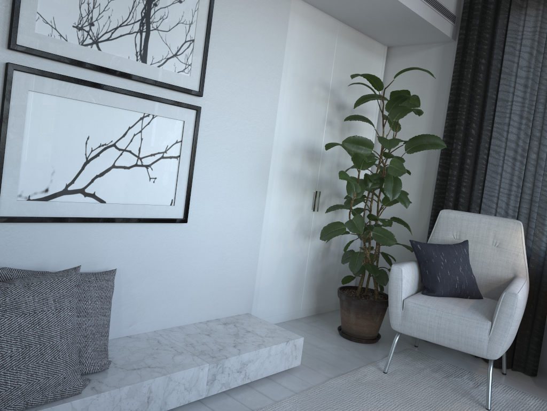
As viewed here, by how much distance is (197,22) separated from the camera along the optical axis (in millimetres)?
2039

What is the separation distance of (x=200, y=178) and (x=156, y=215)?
284 mm

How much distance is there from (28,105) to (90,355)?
87 cm

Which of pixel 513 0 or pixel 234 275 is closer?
pixel 234 275

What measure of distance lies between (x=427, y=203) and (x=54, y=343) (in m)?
2.40

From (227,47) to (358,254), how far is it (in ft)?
4.33

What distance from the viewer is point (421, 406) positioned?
6.64ft

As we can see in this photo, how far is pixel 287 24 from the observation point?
2467 millimetres

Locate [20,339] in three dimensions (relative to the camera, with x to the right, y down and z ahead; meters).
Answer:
(-0.73, 0.44, 1.36)

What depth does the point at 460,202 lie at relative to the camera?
9.25 ft

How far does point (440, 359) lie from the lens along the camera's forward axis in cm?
262

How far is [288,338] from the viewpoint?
86.9 inches

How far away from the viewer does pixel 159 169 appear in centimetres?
199

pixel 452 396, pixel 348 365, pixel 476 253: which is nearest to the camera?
pixel 452 396

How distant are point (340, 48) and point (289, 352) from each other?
185 centimetres

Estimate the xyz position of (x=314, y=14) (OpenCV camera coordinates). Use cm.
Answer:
(24, -100, 277)

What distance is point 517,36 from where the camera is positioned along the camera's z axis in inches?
106

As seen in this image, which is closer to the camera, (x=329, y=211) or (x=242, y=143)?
(x=242, y=143)

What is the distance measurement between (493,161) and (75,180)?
2.24m

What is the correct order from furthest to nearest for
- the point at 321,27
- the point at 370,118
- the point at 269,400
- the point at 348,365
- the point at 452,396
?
the point at 370,118, the point at 321,27, the point at 348,365, the point at 452,396, the point at 269,400

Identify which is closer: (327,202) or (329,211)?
(329,211)

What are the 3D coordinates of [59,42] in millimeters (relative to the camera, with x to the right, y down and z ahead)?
(-739, -498, 1634)

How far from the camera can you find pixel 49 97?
5.36 feet
